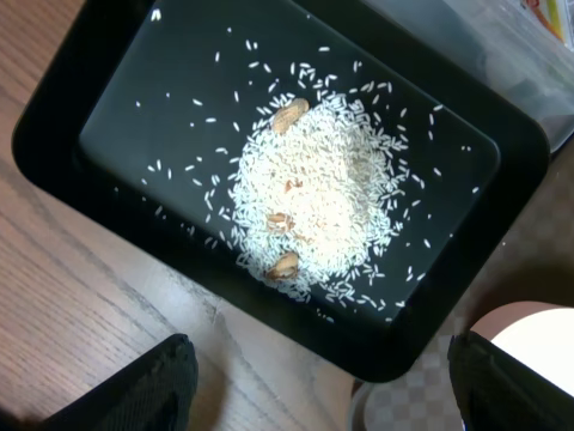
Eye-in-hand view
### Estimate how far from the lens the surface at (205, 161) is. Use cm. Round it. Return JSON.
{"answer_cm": 26}

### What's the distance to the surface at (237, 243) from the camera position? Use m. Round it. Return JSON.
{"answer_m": 0.27}

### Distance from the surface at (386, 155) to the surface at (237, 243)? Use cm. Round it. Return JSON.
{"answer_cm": 12}

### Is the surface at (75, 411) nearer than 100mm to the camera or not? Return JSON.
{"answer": true}

